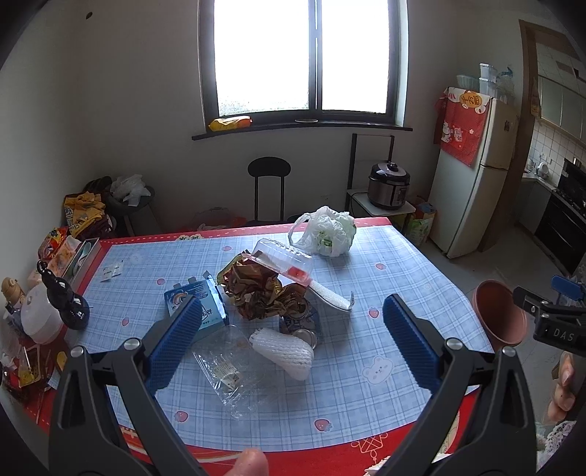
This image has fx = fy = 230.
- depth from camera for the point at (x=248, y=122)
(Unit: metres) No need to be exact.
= 1.20
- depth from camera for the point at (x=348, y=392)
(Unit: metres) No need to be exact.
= 0.33
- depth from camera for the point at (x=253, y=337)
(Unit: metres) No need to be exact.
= 0.37
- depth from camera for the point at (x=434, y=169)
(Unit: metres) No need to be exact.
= 1.71
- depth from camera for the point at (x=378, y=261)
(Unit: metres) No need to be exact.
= 0.60
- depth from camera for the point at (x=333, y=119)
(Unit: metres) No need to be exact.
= 1.41
